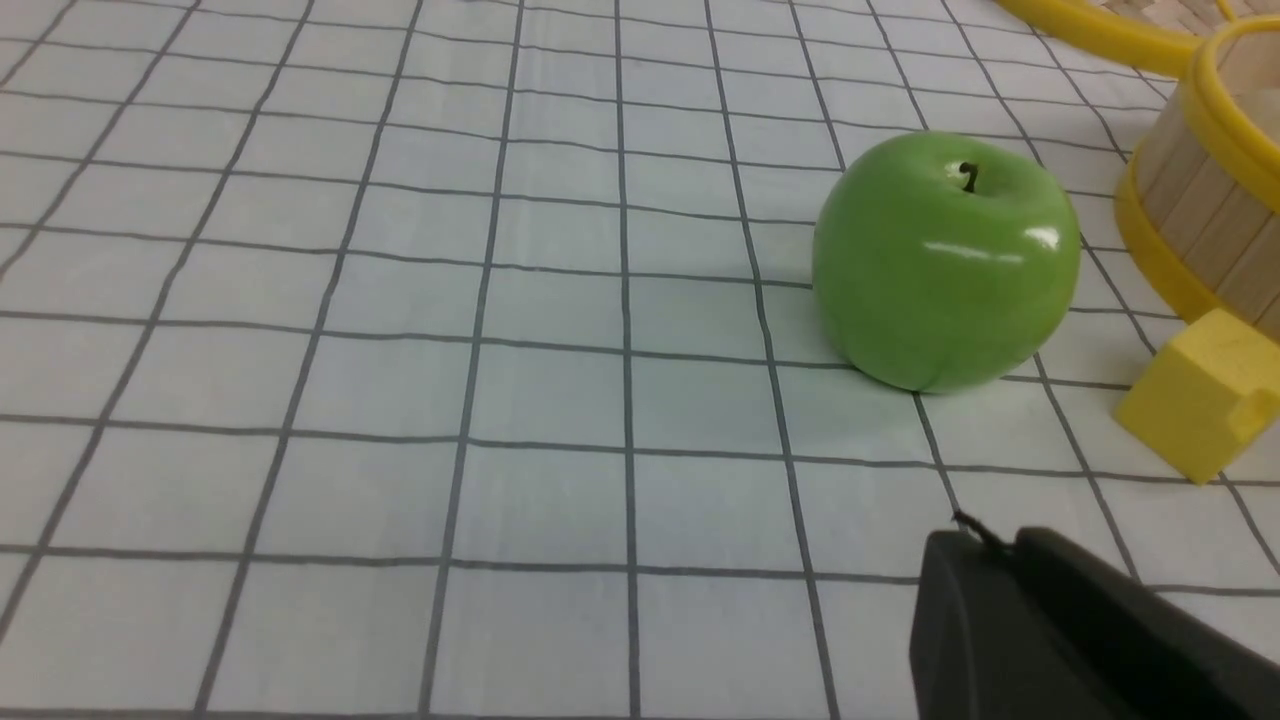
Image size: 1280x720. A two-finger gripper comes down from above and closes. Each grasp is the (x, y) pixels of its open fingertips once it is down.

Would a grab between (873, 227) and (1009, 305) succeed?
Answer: No

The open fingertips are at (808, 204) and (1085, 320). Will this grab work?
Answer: Yes

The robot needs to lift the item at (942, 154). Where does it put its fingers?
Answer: [[802, 212], [1083, 327]]

